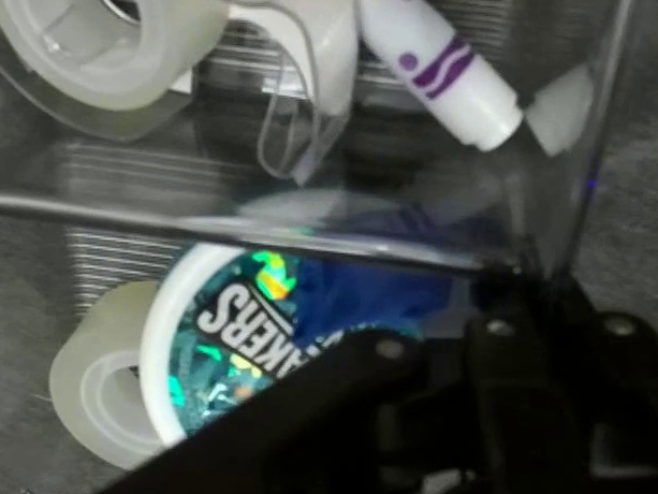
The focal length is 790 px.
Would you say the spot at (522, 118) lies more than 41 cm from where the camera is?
No
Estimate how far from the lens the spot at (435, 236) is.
About 17.4 cm
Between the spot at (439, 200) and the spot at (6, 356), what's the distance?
About 13.5 cm
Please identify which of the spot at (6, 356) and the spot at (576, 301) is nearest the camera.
The spot at (576, 301)
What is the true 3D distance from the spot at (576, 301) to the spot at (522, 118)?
About 5.8 cm
